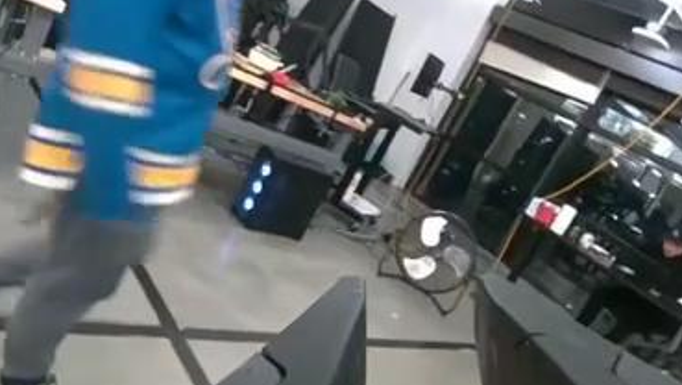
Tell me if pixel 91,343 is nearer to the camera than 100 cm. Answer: No.
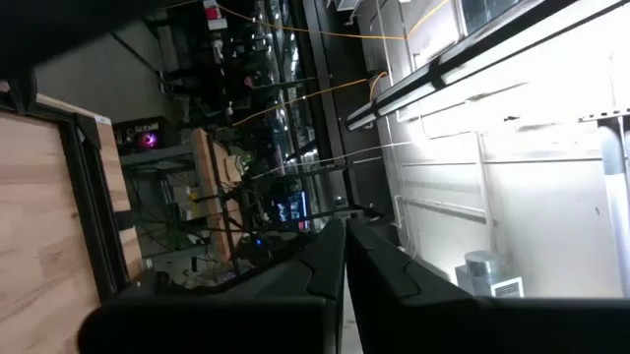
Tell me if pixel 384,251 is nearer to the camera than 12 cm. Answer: Yes.
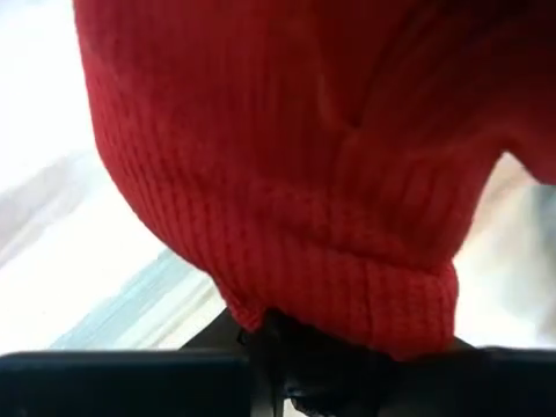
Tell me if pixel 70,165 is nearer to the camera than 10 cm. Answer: No.
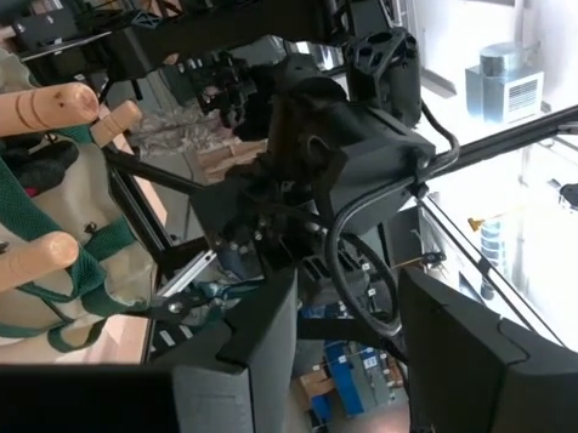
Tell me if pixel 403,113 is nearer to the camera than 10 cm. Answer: No.
